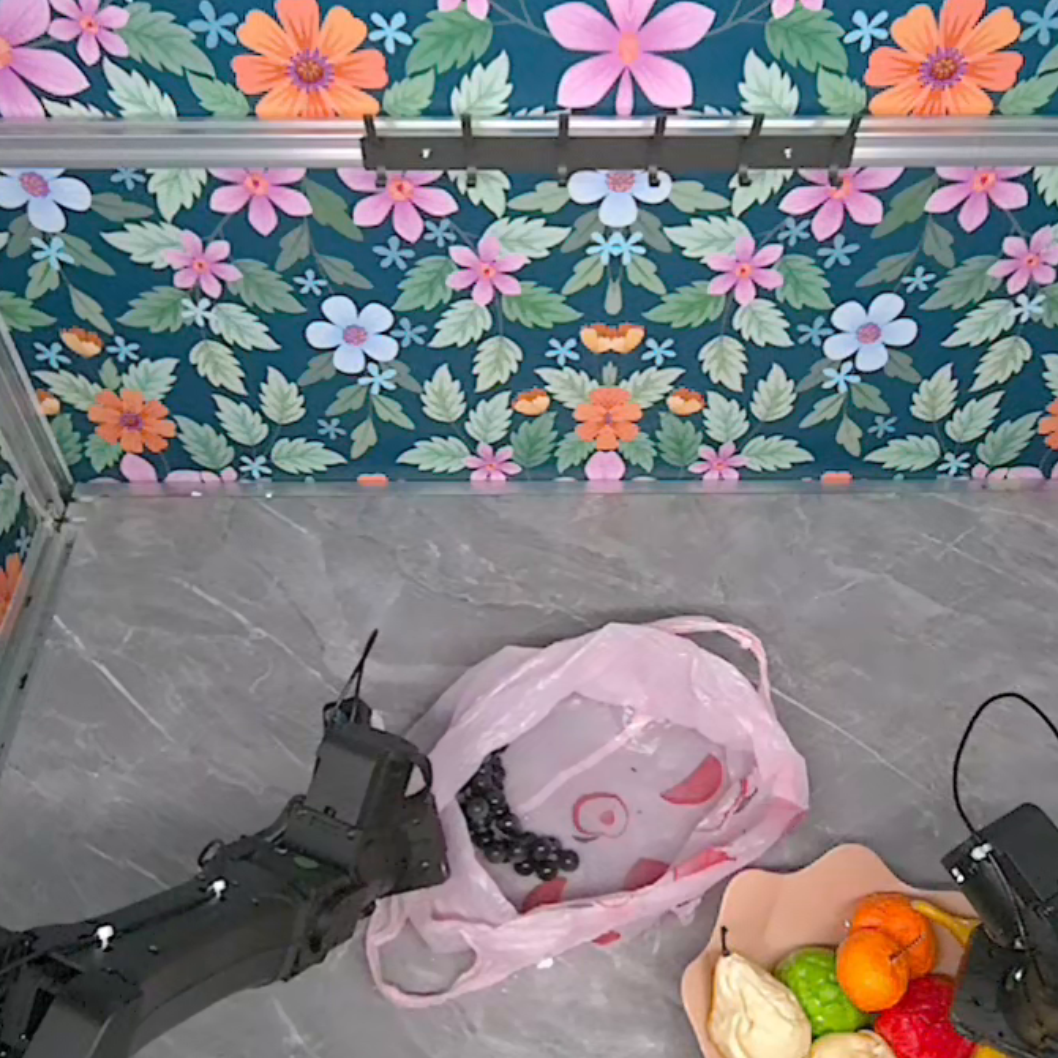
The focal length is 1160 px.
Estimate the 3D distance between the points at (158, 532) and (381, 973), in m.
0.545
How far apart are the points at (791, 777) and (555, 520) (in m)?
0.409
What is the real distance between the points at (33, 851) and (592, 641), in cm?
50.3
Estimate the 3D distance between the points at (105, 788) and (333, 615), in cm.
26.1
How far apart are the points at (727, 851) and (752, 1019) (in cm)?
13.6
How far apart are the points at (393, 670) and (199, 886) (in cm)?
48.5
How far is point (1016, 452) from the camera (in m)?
1.241
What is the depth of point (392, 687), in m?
1.070
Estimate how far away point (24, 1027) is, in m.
0.494
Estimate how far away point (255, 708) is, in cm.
106.4
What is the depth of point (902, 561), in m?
1.177
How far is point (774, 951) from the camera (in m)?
0.893
